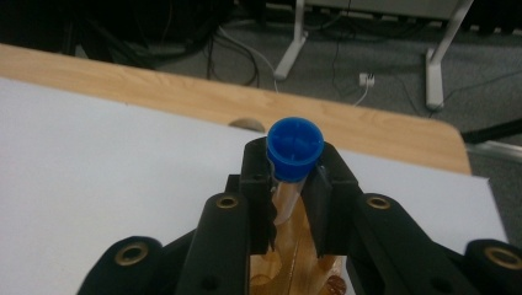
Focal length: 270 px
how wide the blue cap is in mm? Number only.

17

